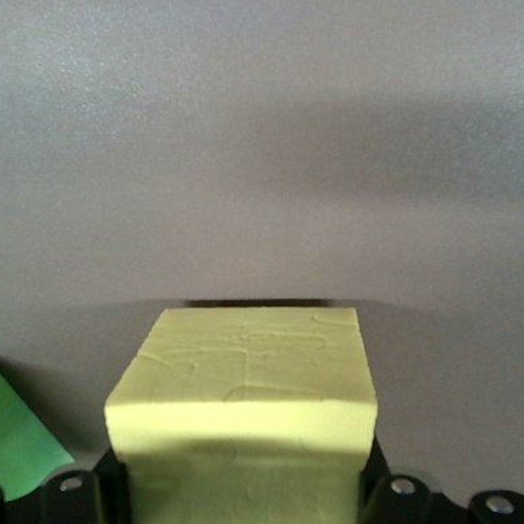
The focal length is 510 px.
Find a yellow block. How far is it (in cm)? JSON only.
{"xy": [240, 412], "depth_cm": 11.5}
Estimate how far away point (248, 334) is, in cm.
14.9
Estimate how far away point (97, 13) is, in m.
0.158
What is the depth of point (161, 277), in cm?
18.2
